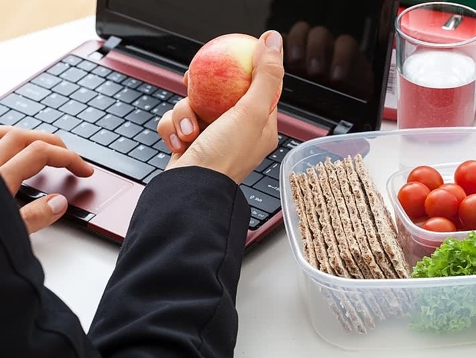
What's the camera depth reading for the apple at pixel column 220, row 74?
approx. 80.3 centimetres

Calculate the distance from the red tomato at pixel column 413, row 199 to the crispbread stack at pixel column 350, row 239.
approx. 7.2 centimetres

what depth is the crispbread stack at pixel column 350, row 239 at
approx. 76.5 centimetres

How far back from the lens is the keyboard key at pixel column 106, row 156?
approx. 90.8 centimetres

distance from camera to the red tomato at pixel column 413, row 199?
approx. 81.2 centimetres

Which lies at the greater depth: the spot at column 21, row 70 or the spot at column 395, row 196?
the spot at column 21, row 70

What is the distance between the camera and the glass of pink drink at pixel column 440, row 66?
approx. 87.0 centimetres

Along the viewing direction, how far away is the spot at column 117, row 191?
approx. 87.3 centimetres

